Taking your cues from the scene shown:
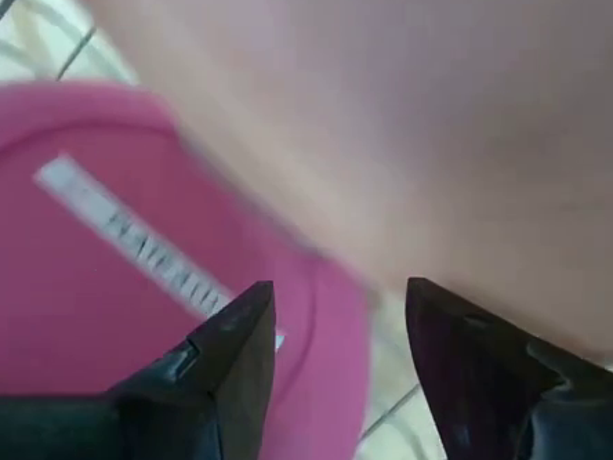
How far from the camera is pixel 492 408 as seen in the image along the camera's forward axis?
0.229 ft

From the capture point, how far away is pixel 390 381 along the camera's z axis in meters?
0.240

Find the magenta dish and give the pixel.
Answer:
[61,259]

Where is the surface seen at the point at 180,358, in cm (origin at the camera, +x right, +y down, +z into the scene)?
(-1.9, 1.9, 6.6)

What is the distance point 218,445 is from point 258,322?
1.03 inches

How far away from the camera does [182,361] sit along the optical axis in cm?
6.5

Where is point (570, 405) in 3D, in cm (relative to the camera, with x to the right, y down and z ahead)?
(3.2, 2.1, 5.5)

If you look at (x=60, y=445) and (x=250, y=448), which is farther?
(x=250, y=448)

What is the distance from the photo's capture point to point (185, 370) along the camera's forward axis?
6.2 cm

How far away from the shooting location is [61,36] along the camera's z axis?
0.242 m

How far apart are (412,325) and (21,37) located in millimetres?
265

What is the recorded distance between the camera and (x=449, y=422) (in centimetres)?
8.4

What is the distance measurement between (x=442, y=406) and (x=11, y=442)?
2.94 inches

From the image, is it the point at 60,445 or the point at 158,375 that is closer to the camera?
the point at 60,445

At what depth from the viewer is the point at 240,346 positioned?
71mm

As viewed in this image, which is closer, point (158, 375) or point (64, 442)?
point (64, 442)

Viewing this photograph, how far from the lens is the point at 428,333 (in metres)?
0.092
